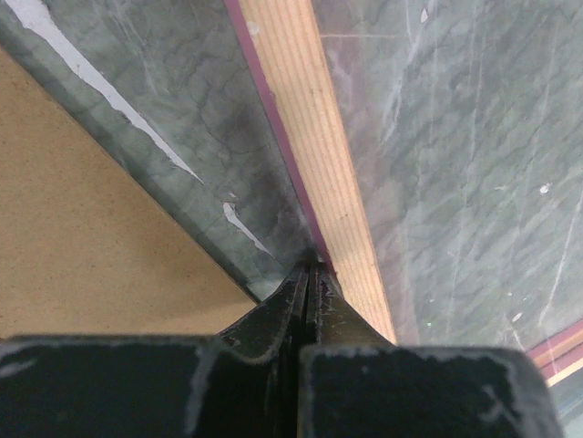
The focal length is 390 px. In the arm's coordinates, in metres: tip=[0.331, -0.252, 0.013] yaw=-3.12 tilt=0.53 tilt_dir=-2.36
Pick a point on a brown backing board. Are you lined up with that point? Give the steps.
Brown backing board: pixel (72, 260)
Going straight down, the gripper lands at: (309, 263)
Error right in the picture: about -0.073 m
Error up in the picture: about 0.025 m
Picture right, in the arm's axes = (cos(yaw), sin(yaw)) = (cos(-3.12), sin(-3.12)) = (-1.000, -0.022)
Picture up, in the arm's axes = (-sin(yaw), cos(yaw)) = (0.022, -1.000)
Move = error right * picture right + error up * picture up = -0.073 * (-1.000, -0.022) + 0.025 * (0.022, -1.000) = (0.074, -0.023) m
Goal = tip + move = (0.331, -0.252) + (0.074, -0.023) = (0.405, -0.275) m
Distance to move = sqrt(0.074^2 + (-0.023)^2) = 0.077 m
Lined up (within 0.02 m)? 0.077 >= 0.02, so no
